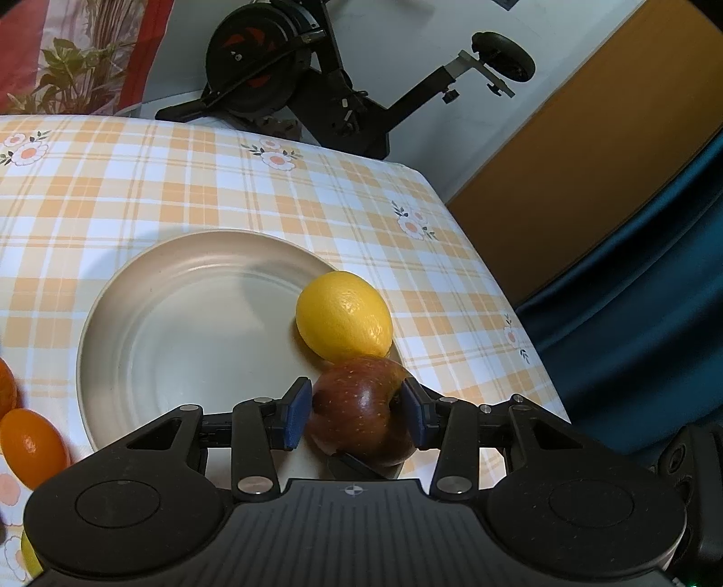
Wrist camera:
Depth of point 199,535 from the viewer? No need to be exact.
0.04 m.

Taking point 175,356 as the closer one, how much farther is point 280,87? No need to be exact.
0.81 m.

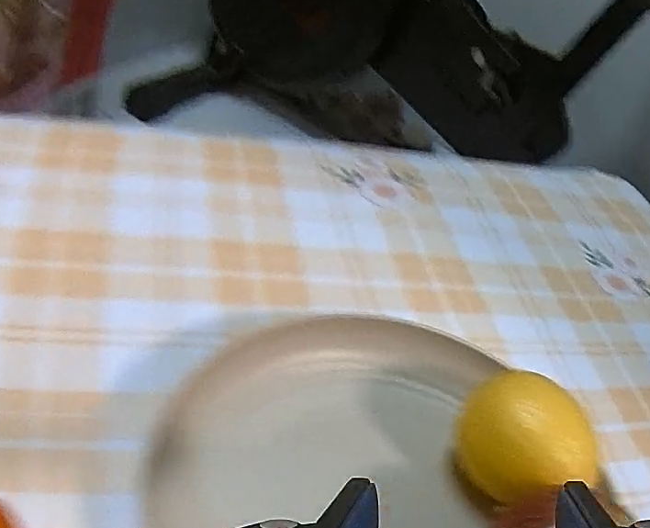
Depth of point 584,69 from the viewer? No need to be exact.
1.04 m.

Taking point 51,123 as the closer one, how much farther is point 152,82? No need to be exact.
0.98 m.

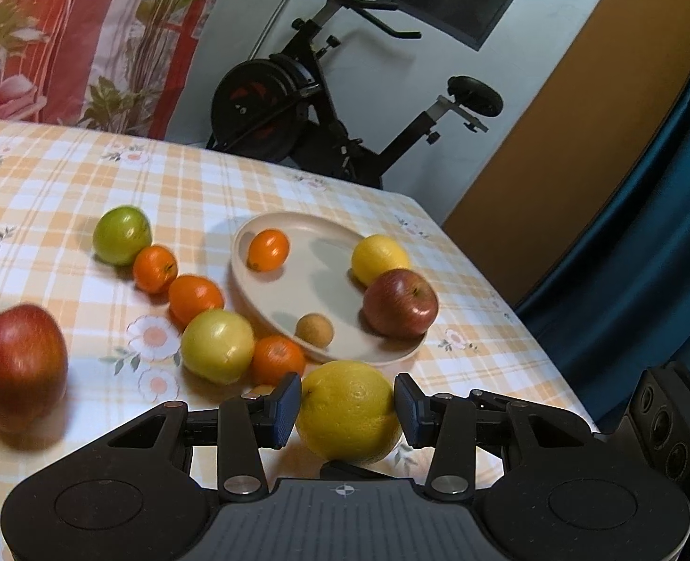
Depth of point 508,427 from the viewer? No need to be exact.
0.08 m.

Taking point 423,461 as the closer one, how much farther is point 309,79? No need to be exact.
0.92 m.

